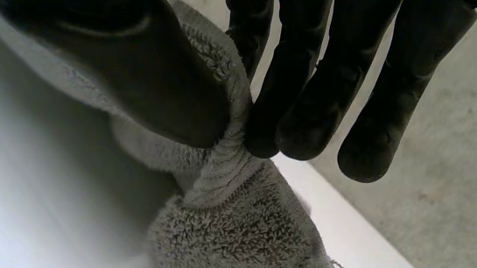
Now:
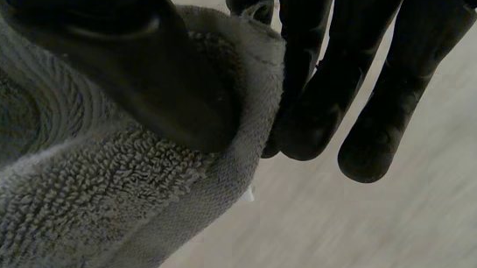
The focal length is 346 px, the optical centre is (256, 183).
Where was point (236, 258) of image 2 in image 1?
[432, 115]
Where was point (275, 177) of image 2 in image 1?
out of view
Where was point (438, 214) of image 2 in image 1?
out of view
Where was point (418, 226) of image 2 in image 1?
out of view
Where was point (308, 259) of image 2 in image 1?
out of view
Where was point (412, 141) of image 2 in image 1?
out of view
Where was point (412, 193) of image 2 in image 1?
out of view
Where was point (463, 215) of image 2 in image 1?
out of view
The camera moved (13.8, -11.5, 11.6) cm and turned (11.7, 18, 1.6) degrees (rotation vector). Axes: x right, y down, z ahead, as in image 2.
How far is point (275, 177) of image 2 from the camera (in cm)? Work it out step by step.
Match in image 1: out of view, so can't triangulate
Depth ≈ 56.3 cm
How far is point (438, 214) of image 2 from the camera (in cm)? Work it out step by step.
Match in image 1: out of view, so can't triangulate
Depth ≈ 52.5 cm
